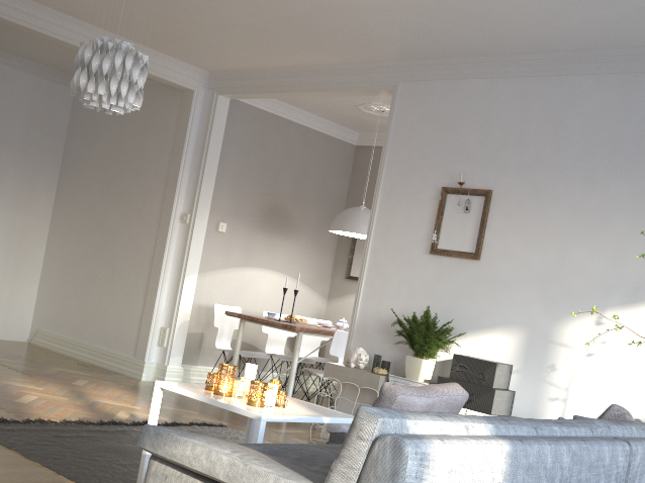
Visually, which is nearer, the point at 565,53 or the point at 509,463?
the point at 509,463

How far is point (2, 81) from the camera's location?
8.72 meters

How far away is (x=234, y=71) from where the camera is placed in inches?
305

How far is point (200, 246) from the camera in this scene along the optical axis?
8.00 m

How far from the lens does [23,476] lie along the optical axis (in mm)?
3879

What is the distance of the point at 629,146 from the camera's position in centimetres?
542

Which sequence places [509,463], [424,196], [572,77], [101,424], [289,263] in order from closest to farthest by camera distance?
[509,463] → [101,424] → [572,77] → [424,196] → [289,263]

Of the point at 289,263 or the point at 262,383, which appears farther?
the point at 289,263

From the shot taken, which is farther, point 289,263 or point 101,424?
point 289,263

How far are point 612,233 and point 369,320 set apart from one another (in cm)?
185

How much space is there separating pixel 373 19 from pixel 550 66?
1.16 m

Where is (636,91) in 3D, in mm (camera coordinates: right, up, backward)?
(1856, 885, -5449)

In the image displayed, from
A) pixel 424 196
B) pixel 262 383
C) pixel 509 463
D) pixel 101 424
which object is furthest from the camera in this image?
pixel 424 196

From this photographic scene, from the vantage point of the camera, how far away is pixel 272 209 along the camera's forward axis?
8.83m

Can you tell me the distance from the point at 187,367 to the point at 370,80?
3.16 metres

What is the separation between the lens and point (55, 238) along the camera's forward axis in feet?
29.9

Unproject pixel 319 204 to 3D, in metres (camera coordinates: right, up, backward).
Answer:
(-0.03, 0.38, -9.34)

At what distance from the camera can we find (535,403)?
5514 mm

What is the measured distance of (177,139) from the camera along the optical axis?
26.4 ft

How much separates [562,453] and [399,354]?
3219 mm

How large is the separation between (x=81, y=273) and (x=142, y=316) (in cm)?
111

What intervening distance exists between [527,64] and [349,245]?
391 cm

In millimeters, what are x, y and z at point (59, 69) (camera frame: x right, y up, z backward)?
(-2646, 1728, -9009)
